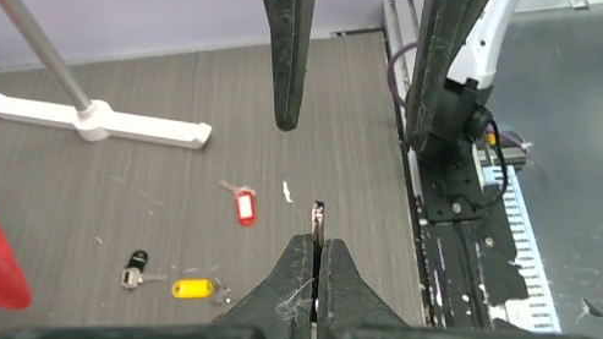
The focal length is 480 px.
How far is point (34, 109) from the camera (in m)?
0.714
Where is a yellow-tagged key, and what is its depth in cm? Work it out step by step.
Pixel: (185, 288)
Opposite edges: (173, 288), (213, 288)
Size in pixels = 213 - 173 = 40 px
Real size ≈ 4.9 cm
Distance = focal length × real size / size in pixels = 480 × 4.9 / 40 = 58.8 cm
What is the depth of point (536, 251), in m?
0.541
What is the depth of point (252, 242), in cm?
58.5
